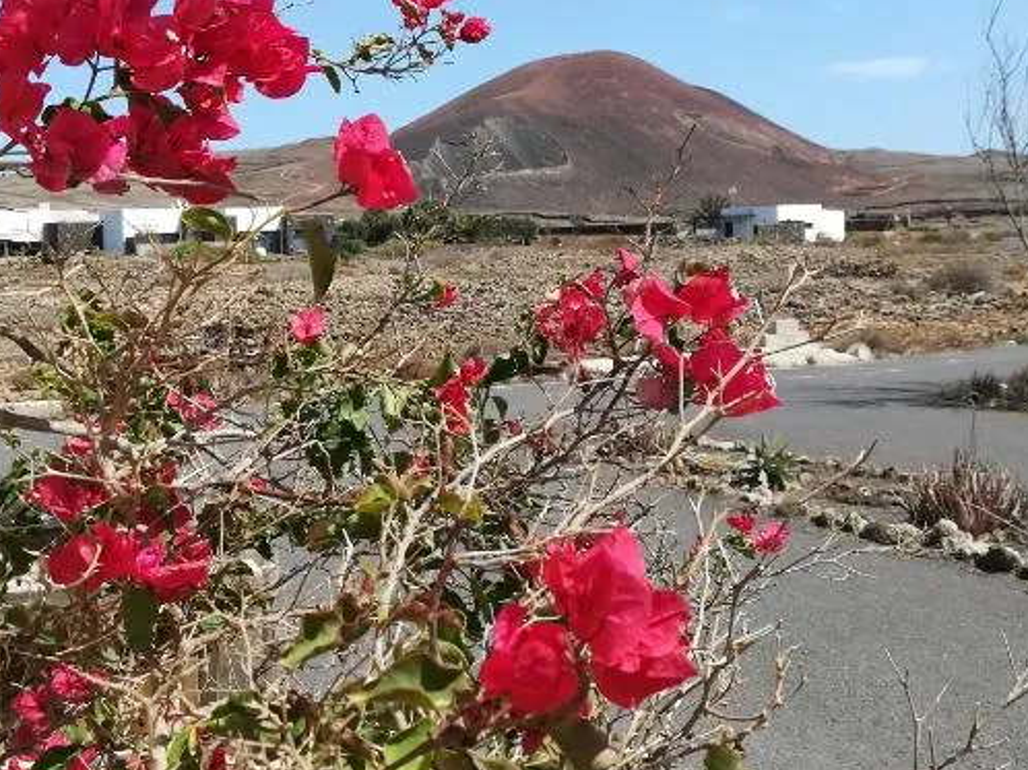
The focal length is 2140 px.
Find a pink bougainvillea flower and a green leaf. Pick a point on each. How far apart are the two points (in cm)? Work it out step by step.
Pink bougainvillea flower: at (620, 616), depth ≈ 77.3 cm
Green leaf: at (415, 684), depth ≈ 78.9 cm
Offset across the image ≈ 7.9 cm
Depth offset = 78.9 - 77.3 = 1.6 cm
Straight-line distance = √(offset across the image² + depth offset²) = √(7.9² + 1.6²) = 8.1 cm
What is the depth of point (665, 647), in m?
0.77
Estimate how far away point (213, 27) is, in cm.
95.6
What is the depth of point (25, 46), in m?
0.93
